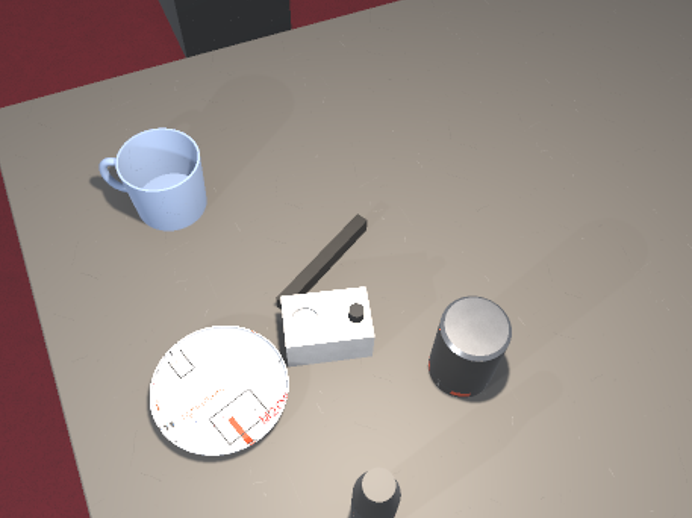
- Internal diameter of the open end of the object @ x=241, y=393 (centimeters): 14.6
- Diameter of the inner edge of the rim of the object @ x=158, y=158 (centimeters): 9.3
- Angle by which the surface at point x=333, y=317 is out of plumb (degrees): 90
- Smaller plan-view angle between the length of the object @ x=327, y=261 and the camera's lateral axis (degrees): 52
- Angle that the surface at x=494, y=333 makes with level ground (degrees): 0
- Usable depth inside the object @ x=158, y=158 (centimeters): 7.9
